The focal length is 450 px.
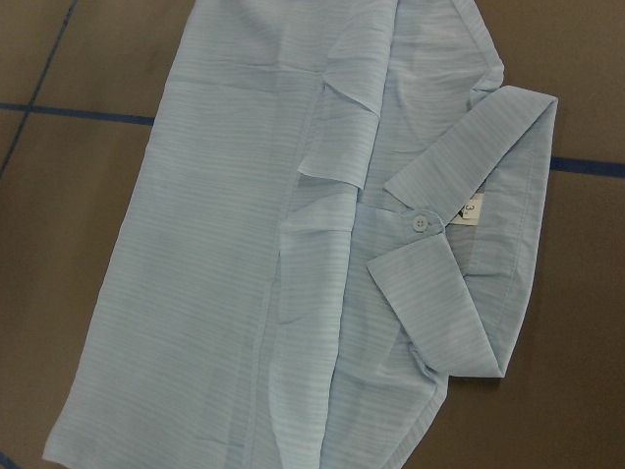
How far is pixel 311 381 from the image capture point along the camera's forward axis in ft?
1.146

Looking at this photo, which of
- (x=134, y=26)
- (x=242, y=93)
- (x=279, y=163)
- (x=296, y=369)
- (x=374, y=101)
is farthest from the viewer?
(x=134, y=26)

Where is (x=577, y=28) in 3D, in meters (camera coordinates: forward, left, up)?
(0.337, -0.198, 0.154)

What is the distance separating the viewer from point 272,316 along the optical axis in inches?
14.92

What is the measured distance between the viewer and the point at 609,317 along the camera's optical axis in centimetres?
28.0

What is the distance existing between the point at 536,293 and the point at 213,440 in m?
0.271

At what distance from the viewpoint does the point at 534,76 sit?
1.118 feet

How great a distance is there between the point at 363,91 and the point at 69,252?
368mm

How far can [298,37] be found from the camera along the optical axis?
0.452 meters

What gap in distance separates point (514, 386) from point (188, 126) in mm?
386

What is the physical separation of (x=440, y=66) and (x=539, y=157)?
4.55 inches

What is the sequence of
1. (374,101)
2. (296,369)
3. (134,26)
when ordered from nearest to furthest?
(296,369), (374,101), (134,26)

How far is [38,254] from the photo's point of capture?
1.753ft

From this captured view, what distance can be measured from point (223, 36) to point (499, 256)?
0.372 m

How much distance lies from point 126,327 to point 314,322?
0.642 ft

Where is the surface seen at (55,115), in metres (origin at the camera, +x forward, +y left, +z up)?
(0.599, 0.339, 0.157)

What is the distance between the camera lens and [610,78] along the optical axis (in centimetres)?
31.7

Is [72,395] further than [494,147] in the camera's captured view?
Yes

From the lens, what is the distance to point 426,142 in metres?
0.362

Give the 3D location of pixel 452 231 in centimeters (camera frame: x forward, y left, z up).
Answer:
(33.5, -10.3, 0.2)

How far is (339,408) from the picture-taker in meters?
0.335

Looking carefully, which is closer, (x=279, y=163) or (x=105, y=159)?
(x=279, y=163)

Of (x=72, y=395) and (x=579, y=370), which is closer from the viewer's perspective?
(x=579, y=370)
